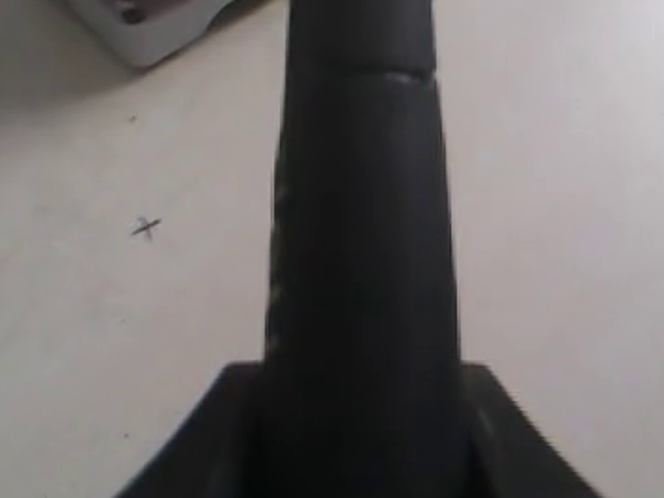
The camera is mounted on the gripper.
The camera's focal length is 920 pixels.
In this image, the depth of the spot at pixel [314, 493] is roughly 9.0 cm.
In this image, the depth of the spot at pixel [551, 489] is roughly 8.6 cm.
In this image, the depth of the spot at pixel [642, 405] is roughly 28.2 cm.
